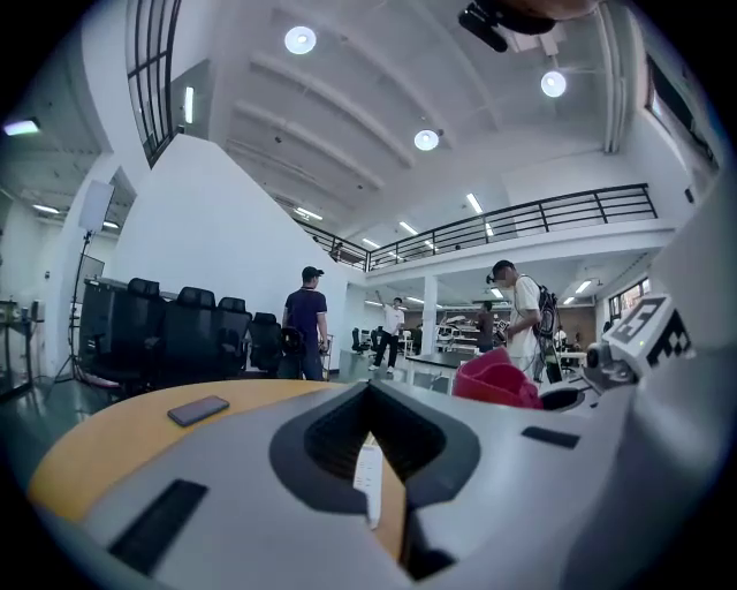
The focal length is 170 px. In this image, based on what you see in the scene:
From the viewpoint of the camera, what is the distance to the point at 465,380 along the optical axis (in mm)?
127

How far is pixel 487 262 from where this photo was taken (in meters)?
3.433

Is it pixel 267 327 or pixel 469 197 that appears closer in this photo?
pixel 267 327

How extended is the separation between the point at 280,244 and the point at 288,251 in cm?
18.6

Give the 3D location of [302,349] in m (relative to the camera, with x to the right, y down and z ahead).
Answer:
(-0.631, 0.524, 1.579)

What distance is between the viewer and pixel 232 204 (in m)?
2.093

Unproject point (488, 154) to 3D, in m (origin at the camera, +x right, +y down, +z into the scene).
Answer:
(3.486, -4.058, 3.600)

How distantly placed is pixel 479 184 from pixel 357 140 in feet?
12.905

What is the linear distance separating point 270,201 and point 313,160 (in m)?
3.282

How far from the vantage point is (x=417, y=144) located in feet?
10.337

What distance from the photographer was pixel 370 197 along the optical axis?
6.333 m

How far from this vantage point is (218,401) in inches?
14.45

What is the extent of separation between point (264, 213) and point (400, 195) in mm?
4791

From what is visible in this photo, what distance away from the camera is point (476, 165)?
3990mm

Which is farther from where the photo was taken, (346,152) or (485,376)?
(346,152)

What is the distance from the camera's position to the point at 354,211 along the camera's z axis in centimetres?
694.8

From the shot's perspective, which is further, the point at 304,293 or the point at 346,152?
the point at 346,152

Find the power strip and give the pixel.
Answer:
(369, 476)
